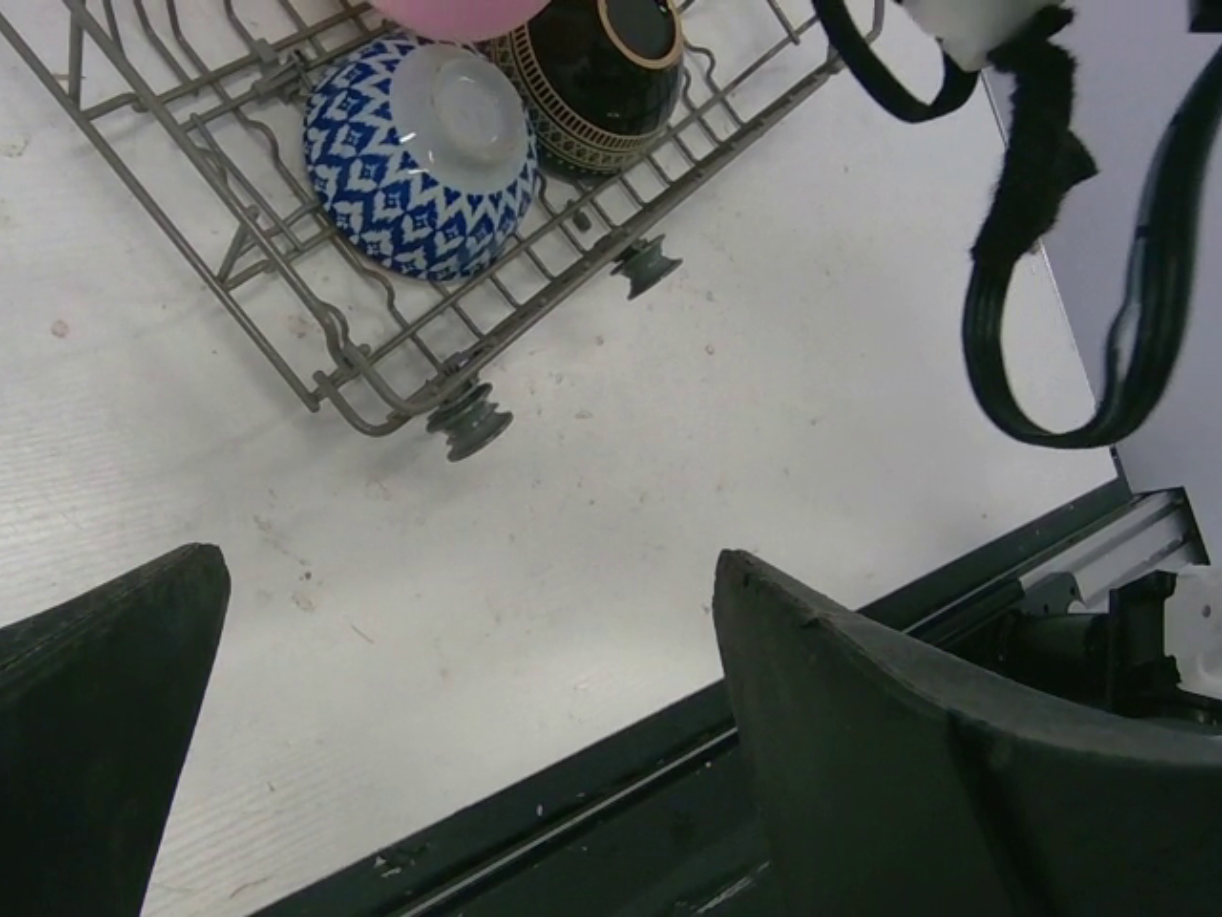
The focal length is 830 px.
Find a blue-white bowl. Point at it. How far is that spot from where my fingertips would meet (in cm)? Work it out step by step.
Where the fingertips would meet: pixel (467, 563), depth ≈ 14.9 cm
Blue-white bowl: pixel (419, 134), depth ≈ 34.7 cm
Forward = object depth − fingertip depth = 34.7 − 14.9 = 19.8 cm
Right of the fingertips ≈ -2.7 cm
Down from the fingertips ≈ -15.8 cm
Total distance = √(forward² + right² + down²) = √(19.8² + (-2.7)² + (-15.8)²) = 25.5 cm
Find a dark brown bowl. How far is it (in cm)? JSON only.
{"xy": [587, 62], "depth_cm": 40.0}
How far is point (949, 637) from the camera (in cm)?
53.9
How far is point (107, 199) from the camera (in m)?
0.340
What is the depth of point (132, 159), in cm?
34.7
